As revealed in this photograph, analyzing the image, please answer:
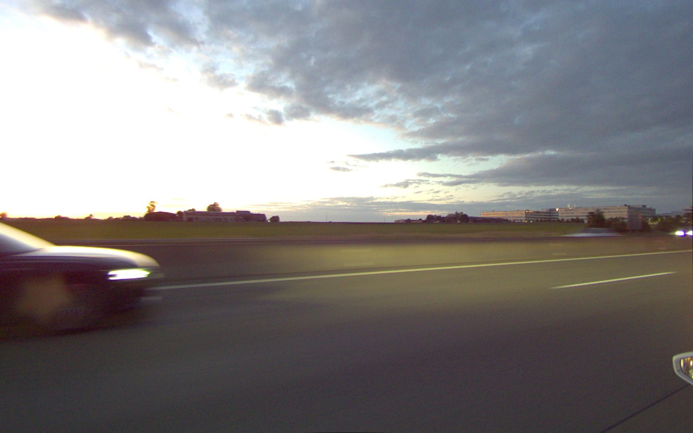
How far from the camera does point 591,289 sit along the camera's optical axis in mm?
8157

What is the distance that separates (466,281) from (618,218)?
81.1m

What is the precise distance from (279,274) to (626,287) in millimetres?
8583

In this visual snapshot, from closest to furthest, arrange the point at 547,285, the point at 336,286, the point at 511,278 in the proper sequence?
the point at 336,286 < the point at 547,285 < the point at 511,278

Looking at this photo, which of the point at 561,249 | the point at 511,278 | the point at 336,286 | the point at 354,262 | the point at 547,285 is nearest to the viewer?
the point at 336,286

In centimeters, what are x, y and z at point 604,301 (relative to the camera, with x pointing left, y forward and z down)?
(-500, 696, 156)

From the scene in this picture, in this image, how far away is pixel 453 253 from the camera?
12905 millimetres

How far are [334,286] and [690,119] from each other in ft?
41.0

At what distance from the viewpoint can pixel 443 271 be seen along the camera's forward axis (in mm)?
10482

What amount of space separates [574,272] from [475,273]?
10.3 ft

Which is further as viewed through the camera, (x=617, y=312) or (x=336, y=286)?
(x=336, y=286)

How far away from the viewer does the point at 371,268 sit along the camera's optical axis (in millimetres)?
10769

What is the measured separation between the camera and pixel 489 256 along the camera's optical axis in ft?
45.2

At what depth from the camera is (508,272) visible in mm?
10665

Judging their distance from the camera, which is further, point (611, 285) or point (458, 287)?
point (611, 285)

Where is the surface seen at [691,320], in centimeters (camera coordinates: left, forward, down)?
(-547, 568, 156)

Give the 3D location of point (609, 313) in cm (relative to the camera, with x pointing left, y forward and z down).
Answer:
(-447, 610, 155)

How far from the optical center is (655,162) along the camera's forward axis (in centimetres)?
1189

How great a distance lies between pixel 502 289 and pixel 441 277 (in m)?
1.73

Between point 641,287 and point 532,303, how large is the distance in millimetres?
4104

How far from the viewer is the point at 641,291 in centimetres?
810

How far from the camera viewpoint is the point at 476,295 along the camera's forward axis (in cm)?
716

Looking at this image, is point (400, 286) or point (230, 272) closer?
point (400, 286)
